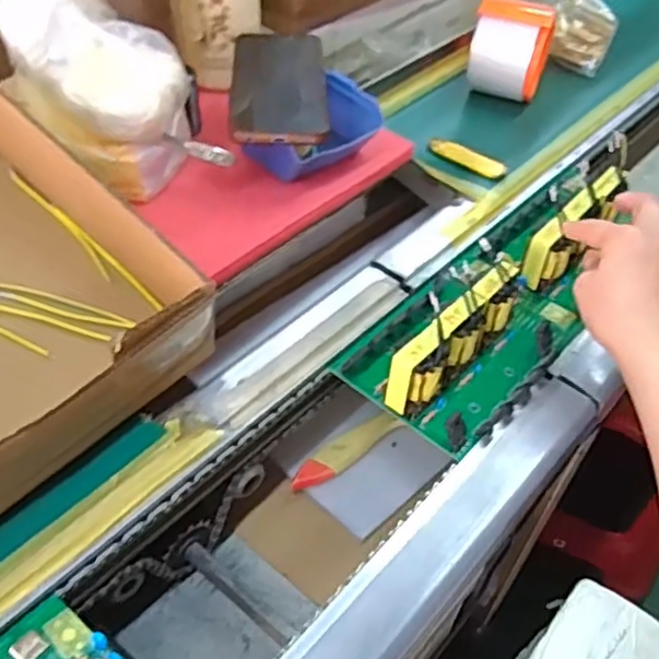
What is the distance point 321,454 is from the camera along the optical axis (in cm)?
55.3

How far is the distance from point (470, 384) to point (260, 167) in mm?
268

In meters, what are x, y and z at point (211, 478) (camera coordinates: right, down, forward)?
(-0.078, 0.099, 0.457)

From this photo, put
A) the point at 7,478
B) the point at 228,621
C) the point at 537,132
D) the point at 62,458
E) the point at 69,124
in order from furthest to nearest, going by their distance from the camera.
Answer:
the point at 537,132 > the point at 69,124 > the point at 228,621 > the point at 62,458 > the point at 7,478

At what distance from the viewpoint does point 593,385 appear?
19.65 inches

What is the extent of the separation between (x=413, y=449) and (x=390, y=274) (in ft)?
0.479

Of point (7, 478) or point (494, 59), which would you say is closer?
point (7, 478)

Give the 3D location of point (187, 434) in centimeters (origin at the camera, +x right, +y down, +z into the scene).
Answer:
(-9.1, 6.9, 45.1)

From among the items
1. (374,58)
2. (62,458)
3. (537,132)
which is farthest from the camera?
(374,58)

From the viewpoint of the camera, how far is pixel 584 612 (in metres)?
0.627

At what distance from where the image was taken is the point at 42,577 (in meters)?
0.391

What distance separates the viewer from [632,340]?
41.8cm

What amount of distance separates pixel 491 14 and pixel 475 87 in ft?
0.228

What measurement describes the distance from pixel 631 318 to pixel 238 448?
0.878 ft

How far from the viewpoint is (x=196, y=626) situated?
0.480 meters

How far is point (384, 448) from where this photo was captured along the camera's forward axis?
571mm

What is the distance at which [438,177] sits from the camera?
67.4 cm

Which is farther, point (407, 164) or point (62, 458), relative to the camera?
point (407, 164)

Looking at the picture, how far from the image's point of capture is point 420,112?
768 mm

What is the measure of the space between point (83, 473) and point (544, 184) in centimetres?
48.5

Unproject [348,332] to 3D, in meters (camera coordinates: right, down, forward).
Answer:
(0.015, 0.004, 0.528)

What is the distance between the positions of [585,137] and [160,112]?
44.3 cm
